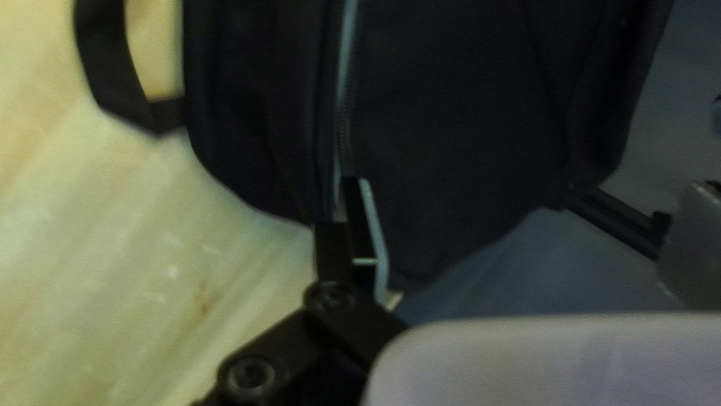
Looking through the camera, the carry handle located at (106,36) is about 25.6 centimetres away.
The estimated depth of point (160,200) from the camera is 33.3 centimetres.
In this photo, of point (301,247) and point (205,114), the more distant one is point (301,247).
